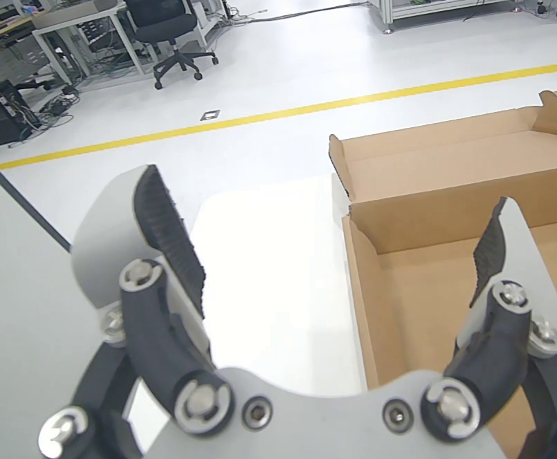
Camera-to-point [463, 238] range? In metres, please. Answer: 0.34m
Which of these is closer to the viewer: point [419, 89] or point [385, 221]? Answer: point [385, 221]
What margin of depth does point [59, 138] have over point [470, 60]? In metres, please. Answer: 0.67m
